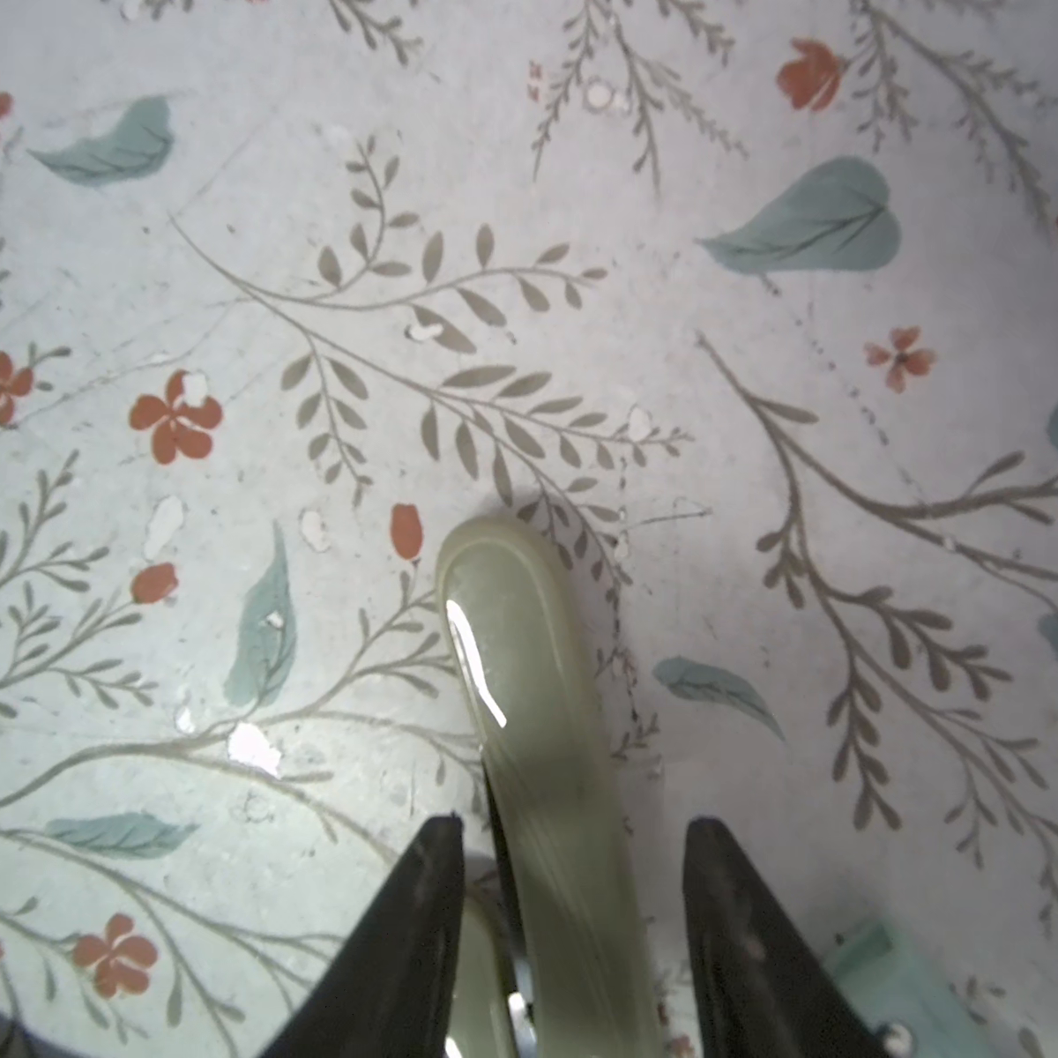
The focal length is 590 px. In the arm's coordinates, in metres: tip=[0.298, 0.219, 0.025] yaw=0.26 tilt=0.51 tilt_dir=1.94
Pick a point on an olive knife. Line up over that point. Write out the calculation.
Olive knife: pixel (521, 641)
Going straight down, the gripper lands at: (576, 842)
Offset right in the image ≈ -0.010 m
Offset up in the image ≈ 0.032 m
Image right, in the arm's axes = (cos(yaw), sin(yaw)) = (cos(0.26), sin(0.26)) = (0.966, 0.257)
Image up, in the arm's axes = (-sin(yaw), cos(yaw)) = (-0.257, 0.966)
Move = offset right * image right + offset up * image up = -0.010 * (0.966, 0.257) + 0.032 * (-0.257, 0.966) = (-0.018, 0.028) m
New position = tip + move = (0.298, 0.219) + (-0.018, 0.028) = (0.280, 0.247) m
Distance to move = sqrt((-0.018)^2 + 0.028^2) = 0.033 m
Lined up already (within 0.02 m)? 0.033 >= 0.02, so no
